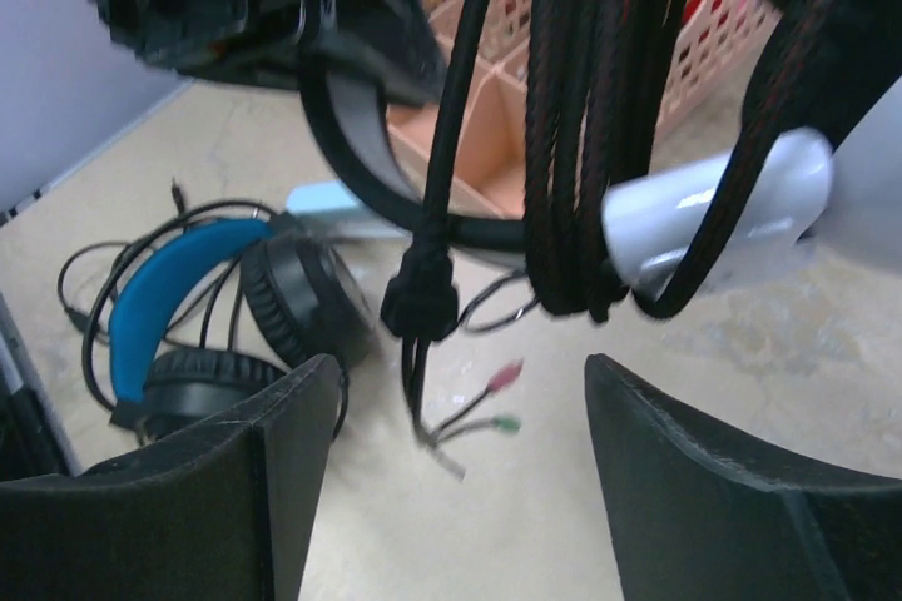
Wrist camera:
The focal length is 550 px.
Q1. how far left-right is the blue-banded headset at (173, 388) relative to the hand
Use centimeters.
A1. left by 16.0 cm

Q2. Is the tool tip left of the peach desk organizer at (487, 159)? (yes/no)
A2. yes

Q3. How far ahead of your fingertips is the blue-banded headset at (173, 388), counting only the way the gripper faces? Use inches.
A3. 2.8 in

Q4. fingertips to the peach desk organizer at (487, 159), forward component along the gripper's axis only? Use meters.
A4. 0.274 m

